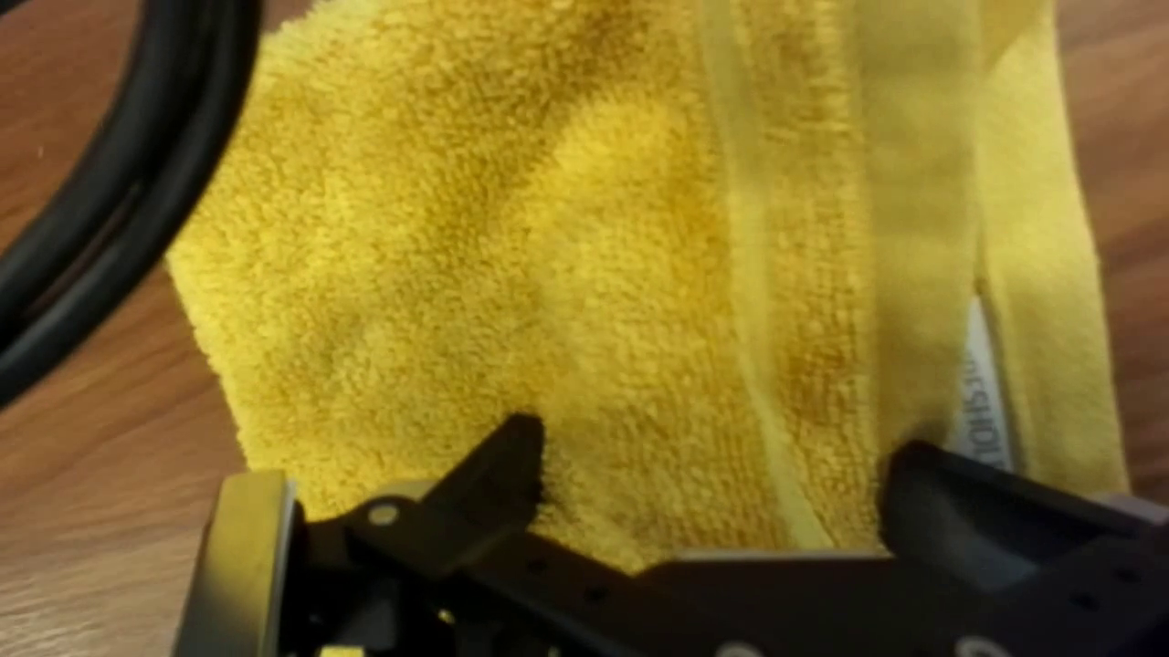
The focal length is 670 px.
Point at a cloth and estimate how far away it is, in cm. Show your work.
Pixel: (438, 229)
Edge pixels: (175, 286), (1100, 286)
Size in the image = 1100 - 175 = 925 px
Real size ≈ 19.7 cm
Distance from the camera = focal length · real size / size in the image = 670 · 19.7 / 925 = 14.3 cm
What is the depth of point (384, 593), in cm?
10.8
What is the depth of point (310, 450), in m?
0.16
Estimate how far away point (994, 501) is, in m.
0.10
